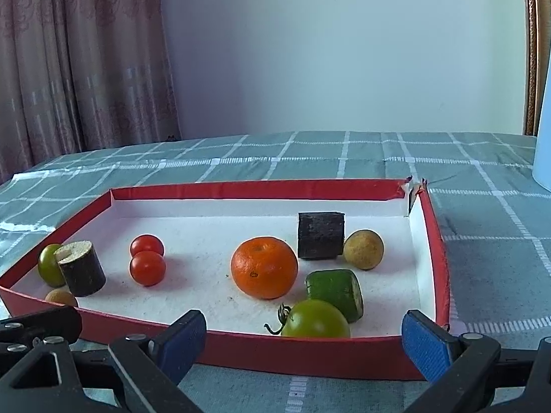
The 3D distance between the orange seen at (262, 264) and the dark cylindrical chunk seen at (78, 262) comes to 146 mm.
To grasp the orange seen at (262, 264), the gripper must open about 45 mm.
